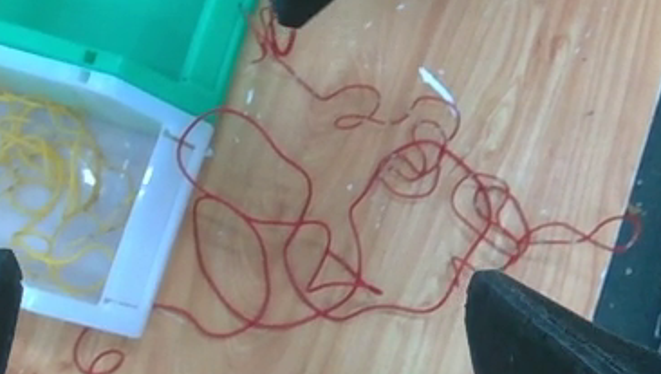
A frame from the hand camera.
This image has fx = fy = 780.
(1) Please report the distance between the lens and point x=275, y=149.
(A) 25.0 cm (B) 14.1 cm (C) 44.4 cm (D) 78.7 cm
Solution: (C) 44.4 cm
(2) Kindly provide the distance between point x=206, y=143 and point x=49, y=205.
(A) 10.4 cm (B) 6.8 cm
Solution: (A) 10.4 cm
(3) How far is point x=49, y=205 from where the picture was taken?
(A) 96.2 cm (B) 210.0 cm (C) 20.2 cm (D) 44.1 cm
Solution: (D) 44.1 cm
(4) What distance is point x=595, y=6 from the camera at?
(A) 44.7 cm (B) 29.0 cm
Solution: (A) 44.7 cm
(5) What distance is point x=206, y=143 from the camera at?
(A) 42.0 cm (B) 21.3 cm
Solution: (A) 42.0 cm
